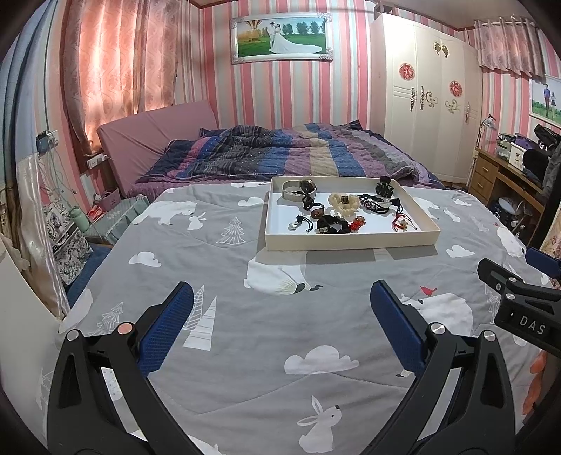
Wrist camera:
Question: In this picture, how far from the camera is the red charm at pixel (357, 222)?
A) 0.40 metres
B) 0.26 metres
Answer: A)

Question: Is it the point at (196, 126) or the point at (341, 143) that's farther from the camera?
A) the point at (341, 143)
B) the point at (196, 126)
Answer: B)

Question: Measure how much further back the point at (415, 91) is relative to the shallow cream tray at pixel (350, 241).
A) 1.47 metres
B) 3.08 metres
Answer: A)

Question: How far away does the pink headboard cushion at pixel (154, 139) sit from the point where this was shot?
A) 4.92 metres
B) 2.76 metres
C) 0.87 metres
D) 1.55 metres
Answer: D)

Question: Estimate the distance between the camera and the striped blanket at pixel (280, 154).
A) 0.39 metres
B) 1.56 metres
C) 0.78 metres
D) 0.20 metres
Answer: B)

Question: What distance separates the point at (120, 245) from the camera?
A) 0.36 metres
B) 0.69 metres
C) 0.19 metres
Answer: A)

